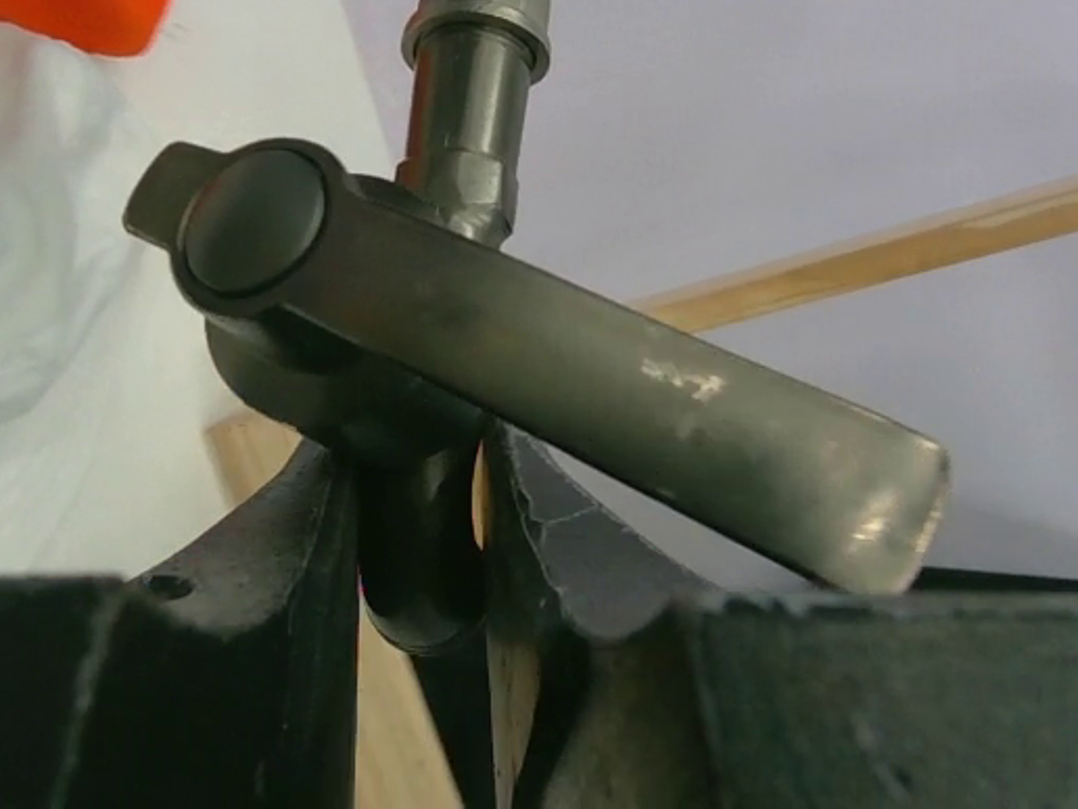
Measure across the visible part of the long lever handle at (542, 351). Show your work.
Actual span ≈ 8.5 cm
Edges: (145, 179), (934, 522)
Span in pixels = √((934 − 145)² + (522 − 179)²) = 860 px
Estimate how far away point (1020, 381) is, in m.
0.589
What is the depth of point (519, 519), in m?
0.092
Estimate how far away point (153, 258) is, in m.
0.410
